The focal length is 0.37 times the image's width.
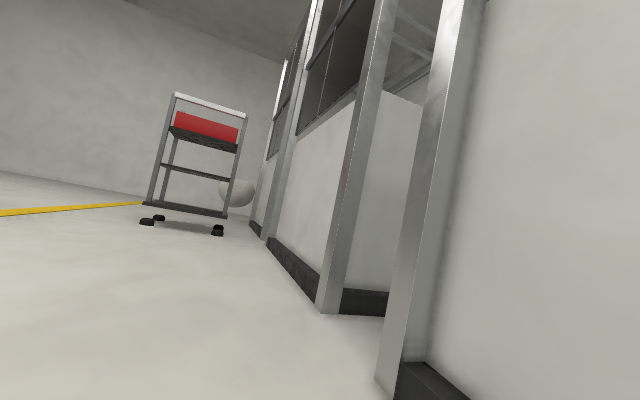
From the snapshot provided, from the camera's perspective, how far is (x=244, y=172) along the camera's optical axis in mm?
5867

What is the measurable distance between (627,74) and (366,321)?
870mm

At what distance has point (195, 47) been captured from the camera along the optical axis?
5476 millimetres

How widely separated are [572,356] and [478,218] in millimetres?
235

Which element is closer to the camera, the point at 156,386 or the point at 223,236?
the point at 156,386

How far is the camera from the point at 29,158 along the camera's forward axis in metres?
4.56

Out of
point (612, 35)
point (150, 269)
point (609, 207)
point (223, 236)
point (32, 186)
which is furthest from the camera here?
point (32, 186)

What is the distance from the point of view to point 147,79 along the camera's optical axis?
5176 millimetres

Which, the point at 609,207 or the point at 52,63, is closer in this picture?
the point at 609,207

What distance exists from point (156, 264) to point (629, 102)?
138.0 centimetres

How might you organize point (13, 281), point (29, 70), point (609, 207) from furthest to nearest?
point (29, 70) → point (13, 281) → point (609, 207)

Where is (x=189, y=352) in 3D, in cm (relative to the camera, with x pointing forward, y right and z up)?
(53.9, -27.7, -32.3)

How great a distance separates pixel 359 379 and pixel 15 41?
292.42 inches

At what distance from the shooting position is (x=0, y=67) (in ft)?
14.48

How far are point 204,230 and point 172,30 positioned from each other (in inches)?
208.05

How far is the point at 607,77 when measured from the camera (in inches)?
14.19

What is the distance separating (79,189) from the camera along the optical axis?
12.594ft

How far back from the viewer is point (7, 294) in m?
0.62

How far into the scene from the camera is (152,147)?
17.137 ft

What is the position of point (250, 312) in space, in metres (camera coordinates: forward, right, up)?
(0.794, -0.217, -0.351)

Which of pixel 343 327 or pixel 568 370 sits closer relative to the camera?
pixel 568 370

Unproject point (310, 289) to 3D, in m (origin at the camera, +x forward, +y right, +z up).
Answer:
(1.041, -0.039, -0.366)

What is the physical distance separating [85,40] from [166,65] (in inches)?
53.33
